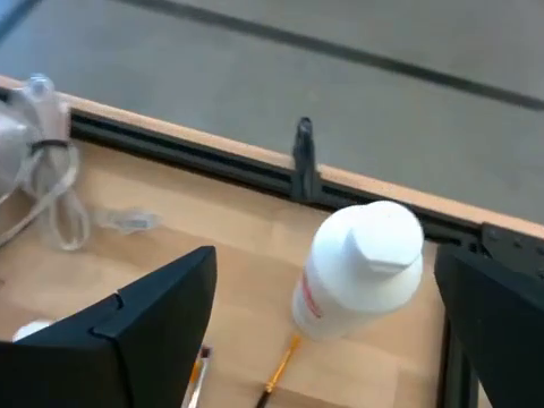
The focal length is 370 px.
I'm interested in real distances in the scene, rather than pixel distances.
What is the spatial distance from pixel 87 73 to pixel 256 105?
0.663 metres

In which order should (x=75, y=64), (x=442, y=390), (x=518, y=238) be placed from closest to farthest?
(x=442, y=390)
(x=518, y=238)
(x=75, y=64)

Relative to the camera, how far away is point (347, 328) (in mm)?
189

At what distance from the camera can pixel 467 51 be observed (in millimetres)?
1650

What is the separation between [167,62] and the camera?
1.515 m

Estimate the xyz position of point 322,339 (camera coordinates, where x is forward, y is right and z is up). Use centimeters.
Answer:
(26.6, 3.7, -9.8)

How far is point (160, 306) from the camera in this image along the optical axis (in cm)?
7.2

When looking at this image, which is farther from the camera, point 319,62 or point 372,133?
point 319,62

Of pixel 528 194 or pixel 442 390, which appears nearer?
pixel 442 390

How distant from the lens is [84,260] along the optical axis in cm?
29.6

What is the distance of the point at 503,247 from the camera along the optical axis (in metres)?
0.284

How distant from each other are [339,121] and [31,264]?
1288mm

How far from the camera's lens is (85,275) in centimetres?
29.2

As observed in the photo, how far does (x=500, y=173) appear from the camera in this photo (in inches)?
54.29

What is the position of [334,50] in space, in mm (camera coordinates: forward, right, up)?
(1596, 278, 674)

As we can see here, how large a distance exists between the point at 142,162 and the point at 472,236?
0.289m

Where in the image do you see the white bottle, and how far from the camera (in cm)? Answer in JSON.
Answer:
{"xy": [362, 270], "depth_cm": 13.6}

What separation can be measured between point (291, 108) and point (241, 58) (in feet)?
1.047
